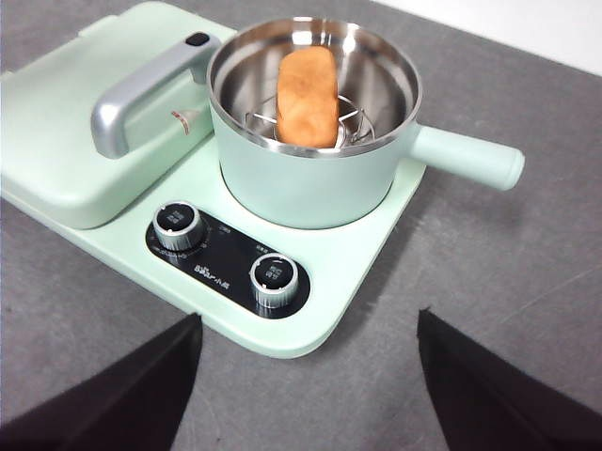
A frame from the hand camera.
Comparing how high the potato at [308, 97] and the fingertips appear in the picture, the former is higher.
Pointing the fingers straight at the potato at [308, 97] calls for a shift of 0 cm left and 5 cm up.
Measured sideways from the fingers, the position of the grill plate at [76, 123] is 19 cm left.
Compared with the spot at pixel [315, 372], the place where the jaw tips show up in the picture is higher.
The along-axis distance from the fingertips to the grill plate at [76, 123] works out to 24 cm.
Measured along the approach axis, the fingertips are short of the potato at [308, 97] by 21 cm.
